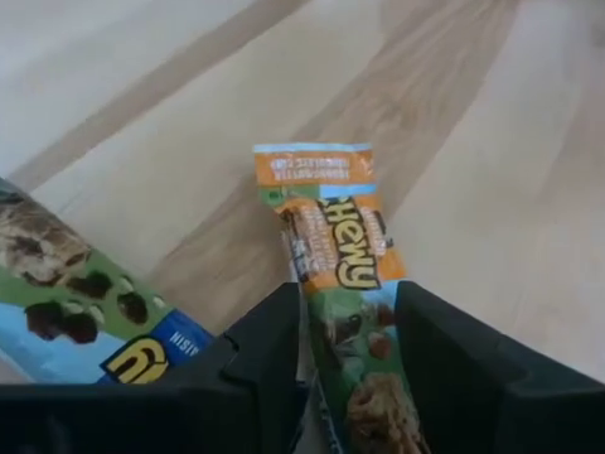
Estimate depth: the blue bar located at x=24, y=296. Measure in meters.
0.086m
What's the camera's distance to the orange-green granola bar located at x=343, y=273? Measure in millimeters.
107mm
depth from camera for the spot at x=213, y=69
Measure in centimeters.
15.1cm
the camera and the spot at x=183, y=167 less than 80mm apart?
No
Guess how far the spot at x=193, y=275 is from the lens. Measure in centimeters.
11.2cm
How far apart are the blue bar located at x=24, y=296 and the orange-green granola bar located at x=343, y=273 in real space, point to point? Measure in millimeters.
72mm
